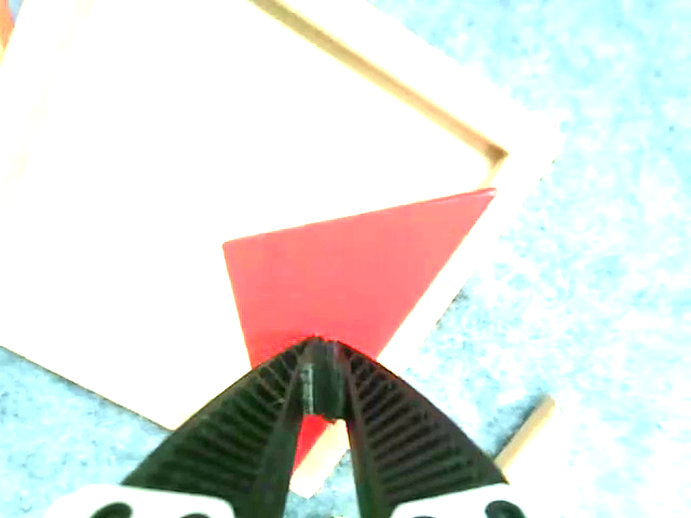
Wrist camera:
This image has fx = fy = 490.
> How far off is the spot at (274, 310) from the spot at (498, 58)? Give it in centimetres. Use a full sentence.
In the real scene, the spot at (498, 58) and the spot at (274, 310) are separated by 8.4 centimetres, point to point.
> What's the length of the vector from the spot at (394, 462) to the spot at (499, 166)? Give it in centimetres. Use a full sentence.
Measured point to point, the spot at (394, 462) and the spot at (499, 166) are 7.3 centimetres apart.
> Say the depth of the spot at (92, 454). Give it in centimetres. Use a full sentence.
The spot at (92, 454) has a depth from the camera of 15.0 centimetres.
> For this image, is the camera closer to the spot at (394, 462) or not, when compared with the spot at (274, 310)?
Yes
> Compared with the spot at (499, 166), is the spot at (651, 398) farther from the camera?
Yes
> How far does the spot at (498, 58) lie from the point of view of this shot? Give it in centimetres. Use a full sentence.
In camera coordinates, the spot at (498, 58) has a depth of 12.0 centimetres.
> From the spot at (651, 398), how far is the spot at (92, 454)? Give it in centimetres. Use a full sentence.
Taking depth into account, the spot at (651, 398) and the spot at (92, 454) are 16.9 centimetres apart.
